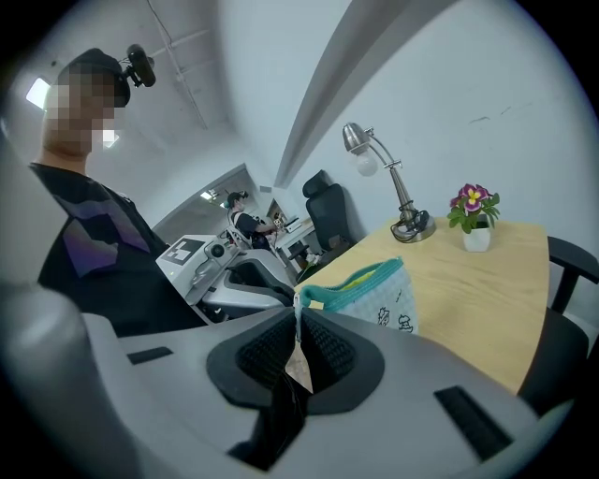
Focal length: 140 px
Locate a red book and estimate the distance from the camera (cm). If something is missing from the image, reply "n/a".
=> n/a
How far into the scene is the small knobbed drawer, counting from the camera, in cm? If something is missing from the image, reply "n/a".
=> n/a
